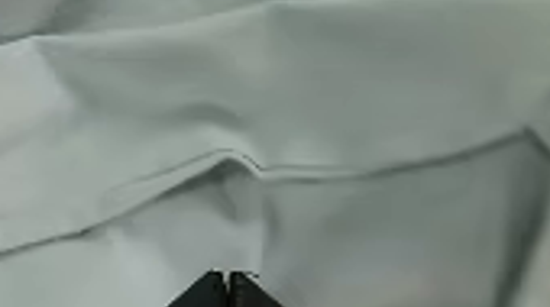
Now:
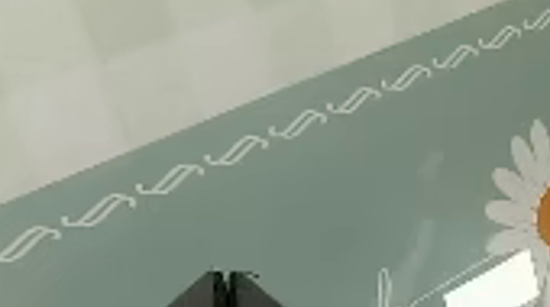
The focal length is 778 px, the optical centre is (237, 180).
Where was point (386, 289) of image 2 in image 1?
out of view
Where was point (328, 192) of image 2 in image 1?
out of view
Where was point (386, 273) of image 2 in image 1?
out of view
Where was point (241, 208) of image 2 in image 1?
out of view
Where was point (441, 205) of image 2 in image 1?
out of view
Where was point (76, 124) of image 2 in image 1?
out of view
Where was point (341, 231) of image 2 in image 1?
out of view
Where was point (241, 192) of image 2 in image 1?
out of view
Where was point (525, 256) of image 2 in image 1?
out of view
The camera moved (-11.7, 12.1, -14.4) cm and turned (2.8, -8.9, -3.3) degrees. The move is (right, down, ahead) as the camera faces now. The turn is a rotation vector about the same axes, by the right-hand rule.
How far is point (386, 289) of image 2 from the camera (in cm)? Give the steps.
In image 1: out of view, so can't triangulate
Estimated depth ≈ 39.8 cm
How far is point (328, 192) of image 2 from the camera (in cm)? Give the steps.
In image 1: out of view, so can't triangulate
Estimated depth ≈ 37.8 cm
